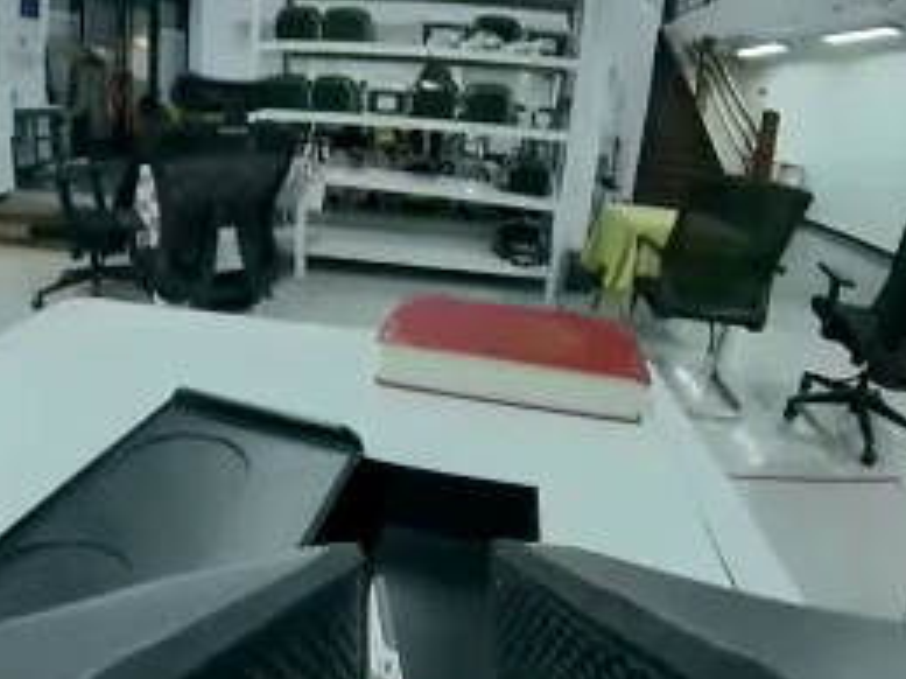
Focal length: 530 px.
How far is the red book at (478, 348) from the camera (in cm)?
53.4
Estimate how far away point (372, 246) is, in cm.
354.3
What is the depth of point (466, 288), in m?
3.440
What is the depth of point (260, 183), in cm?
183.3
